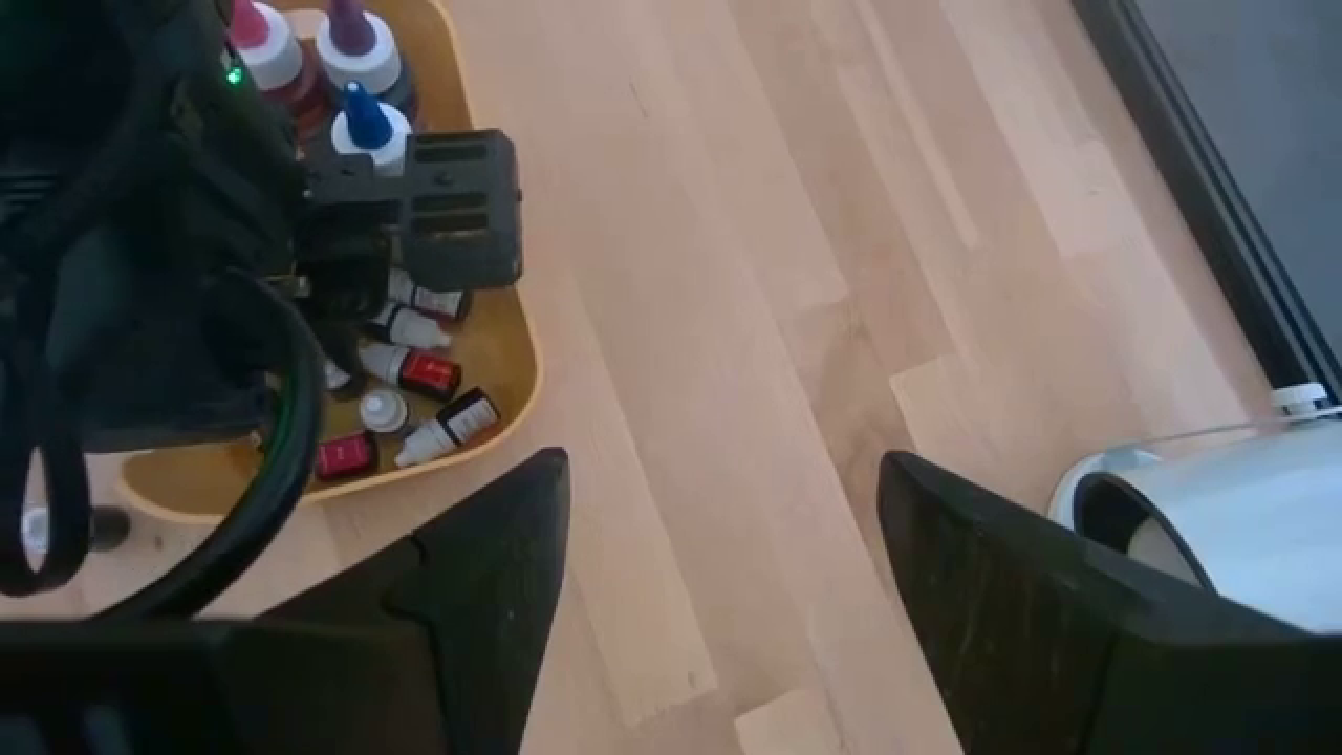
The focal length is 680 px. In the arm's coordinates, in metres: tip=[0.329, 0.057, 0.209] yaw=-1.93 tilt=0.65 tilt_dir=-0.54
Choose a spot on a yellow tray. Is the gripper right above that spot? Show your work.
Yellow tray: pixel (179, 483)
Where the gripper would land: (627, 543)
Offset right in the picture ~ -0.165 m
Offset up in the picture ~ 0.016 m
Picture right, in the arm's axes = (cos(yaw), sin(yaw)) = (cos(-1.93), sin(-1.93)) = (-0.352, -0.936)
Picture up, in the arm's axes = (-sin(yaw), cos(yaw)) = (0.936, -0.352)
Move = offset right * picture right + offset up * picture up = -0.165 * (-0.352, -0.936) + 0.016 * (0.936, -0.352) = (0.073, 0.149) m
New position = tip + move = (0.329, 0.057) + (0.073, 0.149) = (0.402, 0.206) m
Distance to move = sqrt(0.073**2 + 0.149**2) = 0.166 m
Lined up (within 0.02 m)? 0.166 >= 0.02, so no
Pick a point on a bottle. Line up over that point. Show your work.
Bottle: pixel (468, 416)
Where the gripper would land: (627, 543)
Offset right in the picture ~ -0.074 m
Offset up in the picture ~ 0.053 m
Picture right, in the arm's axes = (cos(yaw), sin(yaw)) = (cos(-1.93), sin(-1.93)) = (-0.352, -0.936)
Picture up, in the arm's axes = (-sin(yaw), cos(yaw)) = (0.936, -0.352)
Move = offset right * picture right + offset up * picture up = -0.074 * (-0.352, -0.936) + 0.053 * (0.936, -0.352) = (0.076, 0.051) m
New position = tip + move = (0.329, 0.057) + (0.076, 0.051) = (0.405, 0.108) m
Distance to move = sqrt(0.076**2 + 0.051**2) = 0.092 m
Already lined up (within 0.02 m)? 0.092 >= 0.02, so no
